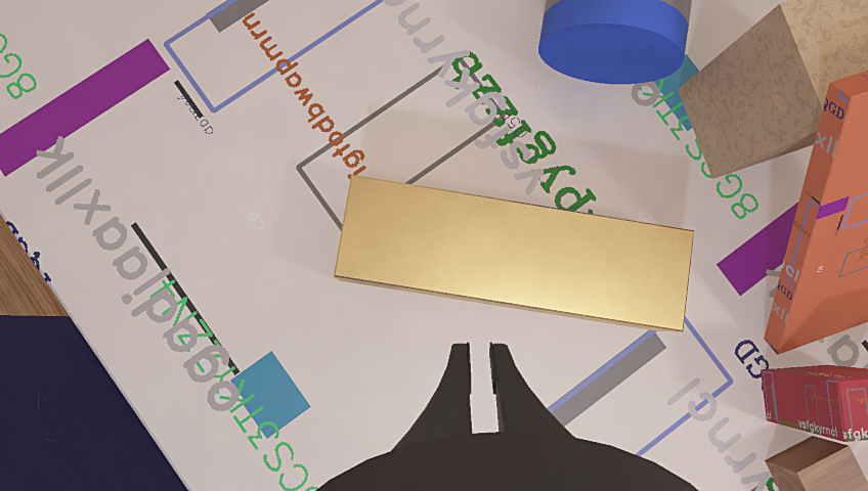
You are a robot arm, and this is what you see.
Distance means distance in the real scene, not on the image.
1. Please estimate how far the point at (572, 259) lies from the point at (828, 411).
127 mm
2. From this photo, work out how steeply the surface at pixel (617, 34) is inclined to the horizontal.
90 deg
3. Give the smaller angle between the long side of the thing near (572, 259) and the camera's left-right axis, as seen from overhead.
9 deg
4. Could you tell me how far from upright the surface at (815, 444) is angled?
0 deg
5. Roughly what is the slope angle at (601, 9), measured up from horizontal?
23 deg
